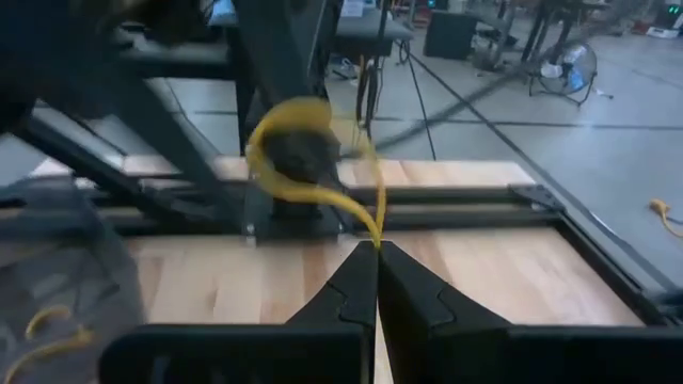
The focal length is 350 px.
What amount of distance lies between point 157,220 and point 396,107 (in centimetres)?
305.0

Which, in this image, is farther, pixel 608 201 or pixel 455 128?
pixel 455 128

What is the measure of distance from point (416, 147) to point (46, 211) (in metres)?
2.47

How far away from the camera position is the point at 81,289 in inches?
13.10

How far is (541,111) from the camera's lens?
3.48 metres

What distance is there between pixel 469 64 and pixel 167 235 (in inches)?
187.68

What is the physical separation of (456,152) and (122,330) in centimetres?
265.6

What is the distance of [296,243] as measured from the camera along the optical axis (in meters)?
0.41

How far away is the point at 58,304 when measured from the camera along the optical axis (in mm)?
316

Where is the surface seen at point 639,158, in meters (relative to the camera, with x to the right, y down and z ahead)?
(2.432, -0.292, 2.800)

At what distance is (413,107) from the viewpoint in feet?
10.76

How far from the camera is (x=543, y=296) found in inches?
15.13

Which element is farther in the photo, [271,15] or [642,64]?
[642,64]

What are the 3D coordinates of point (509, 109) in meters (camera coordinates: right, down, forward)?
(1.670, -0.850, 3.448)

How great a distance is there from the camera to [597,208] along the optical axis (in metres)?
2.18

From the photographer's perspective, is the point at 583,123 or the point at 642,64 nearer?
the point at 583,123

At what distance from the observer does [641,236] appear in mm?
1977

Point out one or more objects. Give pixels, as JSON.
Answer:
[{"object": "yellow band", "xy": [321, 181]}]
